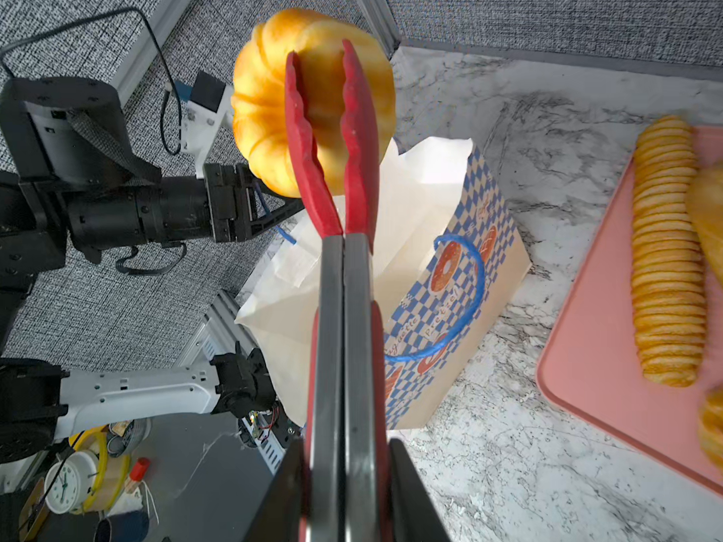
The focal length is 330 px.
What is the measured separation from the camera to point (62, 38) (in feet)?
1.556

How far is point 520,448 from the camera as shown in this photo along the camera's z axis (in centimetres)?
43.3

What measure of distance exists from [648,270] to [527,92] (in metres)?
0.352

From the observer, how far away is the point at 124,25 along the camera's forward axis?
51.2 centimetres

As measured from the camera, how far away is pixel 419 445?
0.492 metres

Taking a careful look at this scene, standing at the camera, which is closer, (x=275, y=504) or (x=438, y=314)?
(x=275, y=504)

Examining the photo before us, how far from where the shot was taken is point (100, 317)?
68.0 cm

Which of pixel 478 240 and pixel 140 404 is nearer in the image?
pixel 478 240

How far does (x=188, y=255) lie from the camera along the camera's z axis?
2.446 ft

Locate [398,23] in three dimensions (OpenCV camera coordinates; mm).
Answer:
(87, -559, 800)

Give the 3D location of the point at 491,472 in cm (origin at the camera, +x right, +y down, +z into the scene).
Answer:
(16.7, 24.4, 44.0)

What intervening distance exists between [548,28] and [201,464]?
1020 mm

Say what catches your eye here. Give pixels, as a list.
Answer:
- paper bag (421, 199)
- ring bun (267, 101)

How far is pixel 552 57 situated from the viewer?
0.596 meters

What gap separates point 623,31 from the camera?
0.526 meters

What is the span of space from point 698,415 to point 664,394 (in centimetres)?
3.0

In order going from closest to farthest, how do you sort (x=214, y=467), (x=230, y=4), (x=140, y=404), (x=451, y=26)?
1. (x=140, y=404)
2. (x=230, y=4)
3. (x=214, y=467)
4. (x=451, y=26)

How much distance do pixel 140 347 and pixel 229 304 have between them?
0.738 ft
